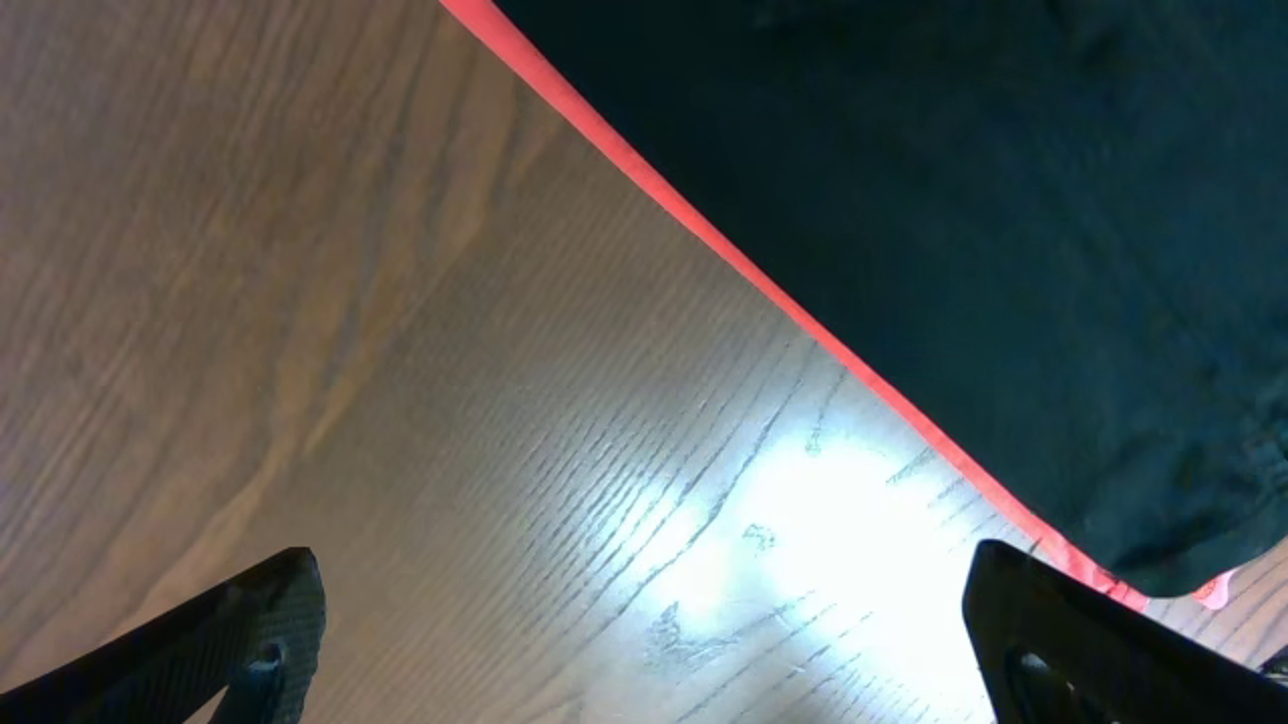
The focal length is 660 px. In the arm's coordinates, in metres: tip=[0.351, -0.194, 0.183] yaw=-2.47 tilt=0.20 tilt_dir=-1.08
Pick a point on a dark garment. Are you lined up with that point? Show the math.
Dark garment: at (991, 169)
Where the gripper would land: (624, 338)
Offset right in the picture ≈ 0.147 m
Offset up in the picture ≈ 0.071 m
Picture right, in the arm's axes = (cos(yaw), sin(yaw)) = (cos(-2.47), sin(-2.47)) = (-0.783, -0.622)
Picture up, in the arm's axes = (-sin(yaw), cos(yaw)) = (0.622, -0.783)
Move = offset right × picture right + offset up × picture up = 0.147 × (-0.783, -0.622) + 0.071 × (0.622, -0.783) = (-0.071, -0.147) m
Target = tip + move = (0.351, -0.194) + (-0.071, -0.147) = (0.280, -0.341) m
Distance to move = √((-0.071)² + (-0.147)²) = 0.163 m
Lined up (within 0.02 m)? 0.163 ≥ 0.02, so no
